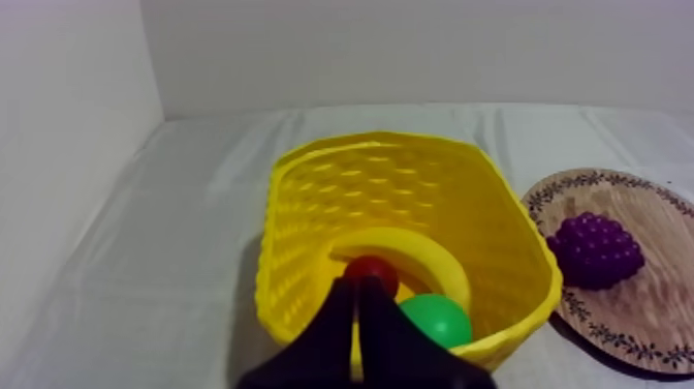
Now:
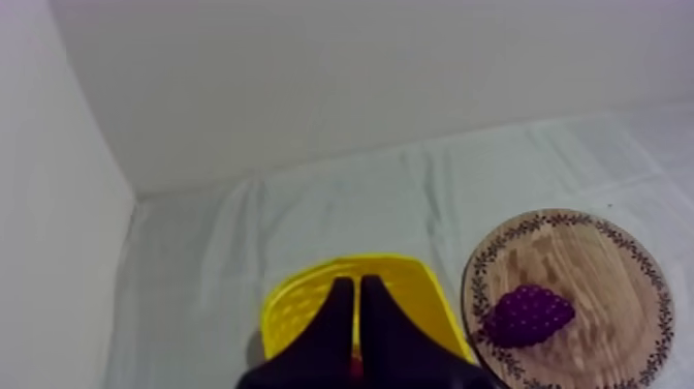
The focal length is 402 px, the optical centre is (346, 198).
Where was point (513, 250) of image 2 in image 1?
[571, 198]
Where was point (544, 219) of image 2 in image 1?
[603, 177]
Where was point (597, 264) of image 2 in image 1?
[661, 226]
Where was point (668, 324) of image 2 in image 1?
out of view
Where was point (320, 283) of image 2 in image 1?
[351, 166]
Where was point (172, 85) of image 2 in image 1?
out of view
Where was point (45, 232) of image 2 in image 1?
[60, 82]
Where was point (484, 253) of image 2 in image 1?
[539, 194]
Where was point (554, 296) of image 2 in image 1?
[622, 231]
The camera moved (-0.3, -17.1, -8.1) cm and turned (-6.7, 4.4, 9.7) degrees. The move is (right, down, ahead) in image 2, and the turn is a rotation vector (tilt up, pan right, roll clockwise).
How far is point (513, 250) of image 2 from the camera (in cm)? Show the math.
In image 1: (571, 198)
Lens distortion: too large to triangulate
Depth by eye ~ 53.1 cm
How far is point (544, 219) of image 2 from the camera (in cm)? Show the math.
In image 1: (603, 177)
Lens distortion: too large to triangulate
Depth by eye ~ 56.0 cm
